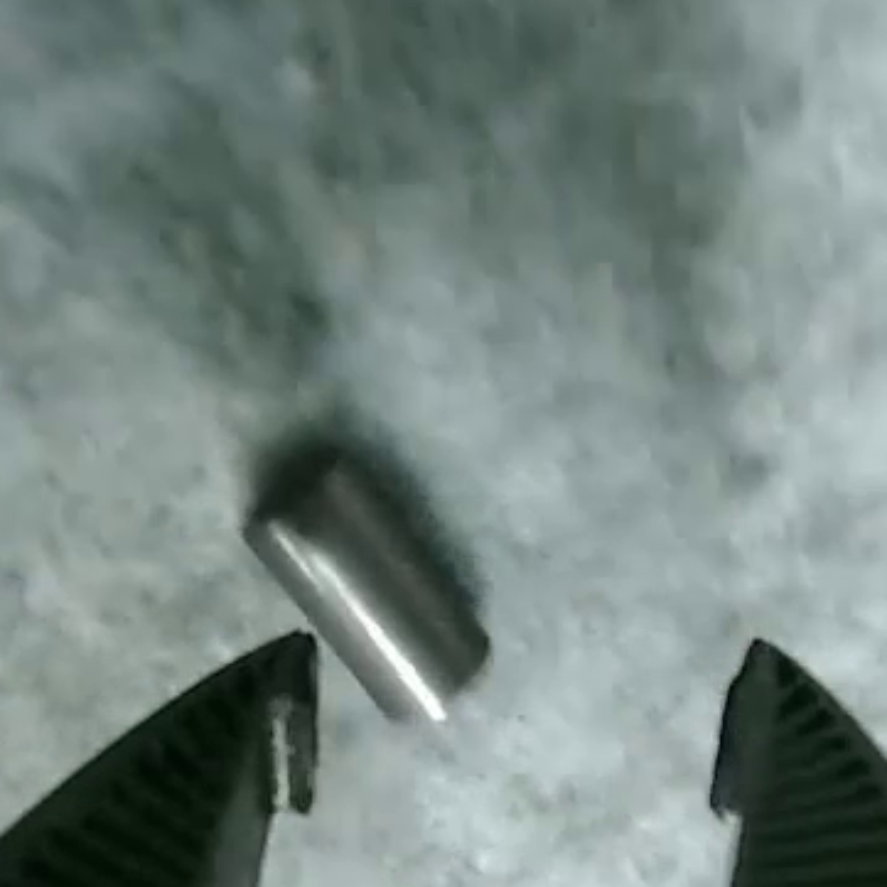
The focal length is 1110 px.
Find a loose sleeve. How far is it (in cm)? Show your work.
Position in the image: (364, 583)
Edges: (278, 455), (465, 689)
Apparent size = √((465 − 278)² + (689 − 455)²) = 300 px
True size ≈ 3.9 cm
Depth = focal length × true size / apparent size = 1110 × 3.9 / 300 = 14.4 cm
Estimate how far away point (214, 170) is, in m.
0.134
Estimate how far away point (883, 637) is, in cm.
15.9
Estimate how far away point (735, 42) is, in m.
0.136
